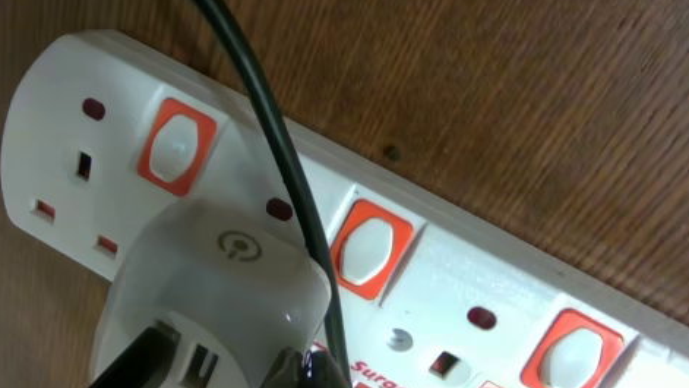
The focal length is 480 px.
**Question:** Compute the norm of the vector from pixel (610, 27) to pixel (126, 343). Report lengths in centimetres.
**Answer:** About 12.7cm, straight-line.

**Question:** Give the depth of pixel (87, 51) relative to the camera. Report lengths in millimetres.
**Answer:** Depth: 117mm.

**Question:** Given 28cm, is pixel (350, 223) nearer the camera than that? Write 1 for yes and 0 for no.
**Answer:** 1

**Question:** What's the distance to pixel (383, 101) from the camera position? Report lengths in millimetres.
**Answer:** I'd say 123mm.

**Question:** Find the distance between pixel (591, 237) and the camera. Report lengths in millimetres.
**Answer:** That's 124mm.

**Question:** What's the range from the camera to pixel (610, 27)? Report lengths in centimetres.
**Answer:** The depth is 10.9cm.

